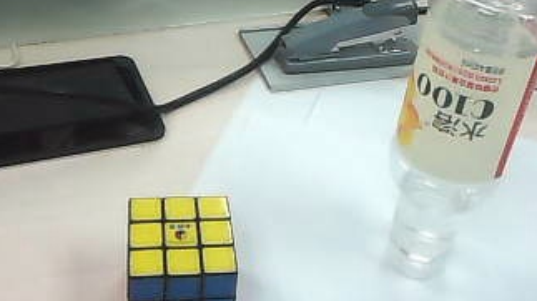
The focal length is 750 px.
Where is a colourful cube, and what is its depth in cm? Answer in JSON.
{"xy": [183, 251], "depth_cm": 39.6}
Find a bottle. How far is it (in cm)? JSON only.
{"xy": [496, 14], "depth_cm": 35.4}
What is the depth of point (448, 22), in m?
0.369
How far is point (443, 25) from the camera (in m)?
0.371
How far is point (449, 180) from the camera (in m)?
0.408
